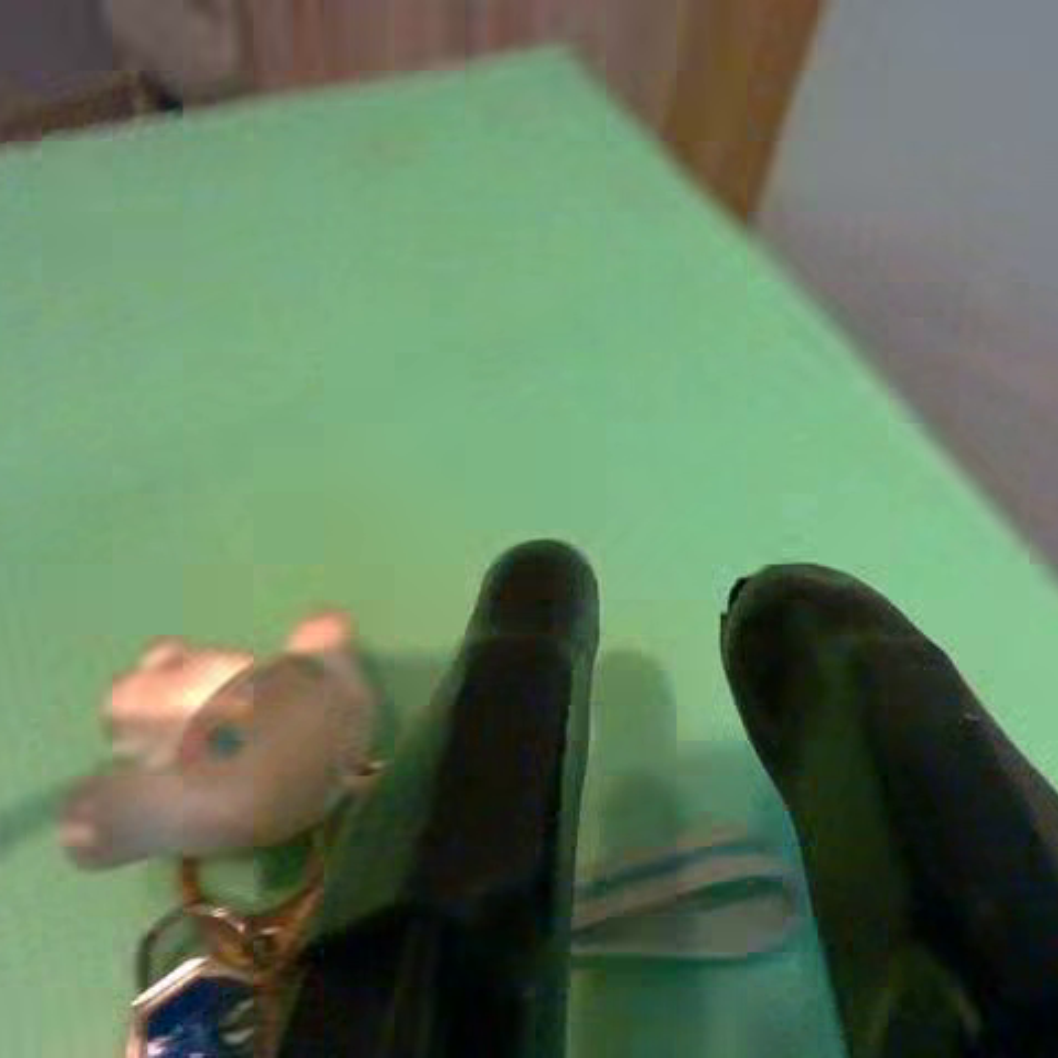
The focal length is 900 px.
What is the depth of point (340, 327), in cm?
21.9
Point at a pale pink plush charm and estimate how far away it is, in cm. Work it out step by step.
Pixel: (236, 748)
Opposite edges: (199, 649), (231, 849)
Span in pixels = sqrt((231 - 199)^2 + (849 - 649)^2) = 203 px
True span: about 3.0 cm
Distance = focal length * true span / span in pixels = 900 * 3.0 / 203 = 13.3 cm
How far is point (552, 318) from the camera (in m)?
0.227
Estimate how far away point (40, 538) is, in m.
0.176
